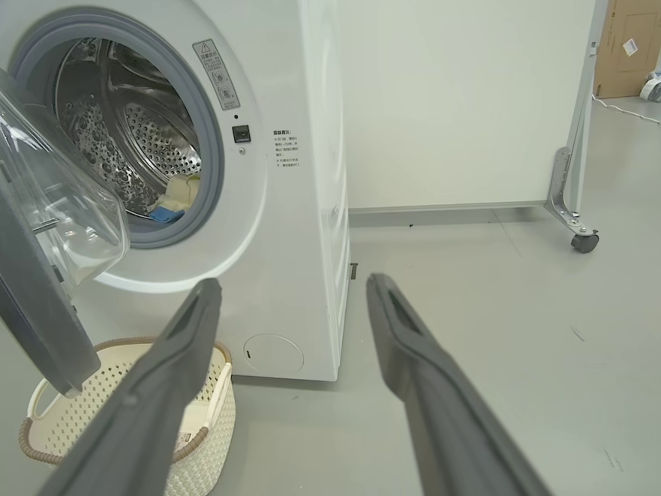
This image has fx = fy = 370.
How far from the cream basket at column 57, row 428 is the cardboard box at column 633, row 37, in m? Number only. Answer: 3.295
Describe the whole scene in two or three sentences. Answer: A white front-loading washing machine stands with its door open, with some yellowish and blue fabric inside the drum and a cream basket on the floor in front of it. Two grey gripper fingers reach in from the bottom of the view. Behind is a white board on a wheeled metal frame, and a brown box-like object is at the upper right on a grey floor.
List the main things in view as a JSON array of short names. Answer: ["washing machine", "open washing machine door", "fabric in the drum", "cream basket", "gripper fingers", "white board on a wheeled frame", "brown cardboard box", "grey floor"]
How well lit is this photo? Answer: It is brightly and fairly evenly lit.
is the cream basket at column 57, row 428 behind pixel column 458, row 243 depth-wise
Return a boolean. Answer: False
